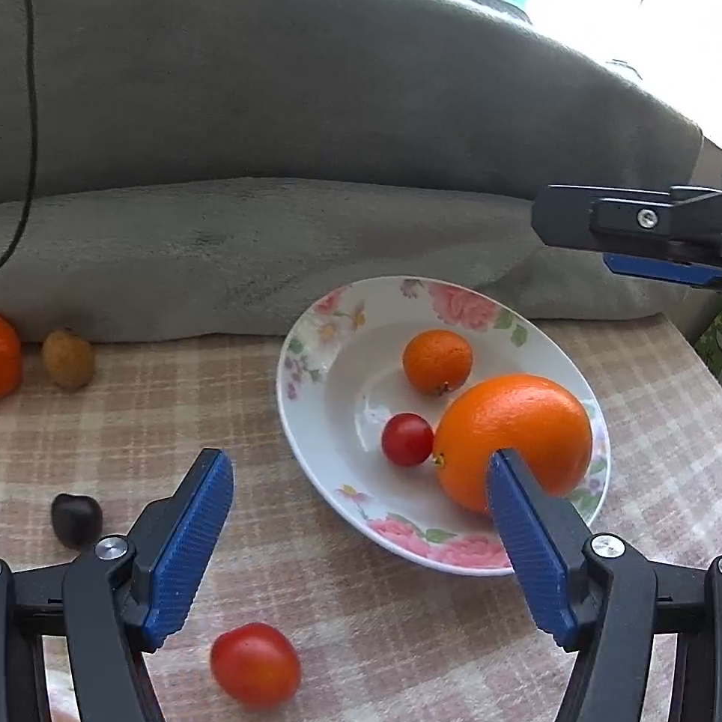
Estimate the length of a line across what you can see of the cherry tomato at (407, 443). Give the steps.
True size: about 2.5 cm
Edges: (407, 413), (407, 466)
Size in the image = 466 - 413 = 53 px
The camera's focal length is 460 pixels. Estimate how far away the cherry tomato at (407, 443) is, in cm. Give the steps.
Depth = focal length * true size / size in the image = 460 * 2.5 / 53 = 21.7 cm
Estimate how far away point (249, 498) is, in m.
0.19
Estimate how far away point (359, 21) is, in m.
0.20
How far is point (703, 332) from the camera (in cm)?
62.6
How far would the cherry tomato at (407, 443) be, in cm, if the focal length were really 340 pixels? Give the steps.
Depth = focal length * true size / size in the image = 340 * 2.5 / 53 = 16.0 cm
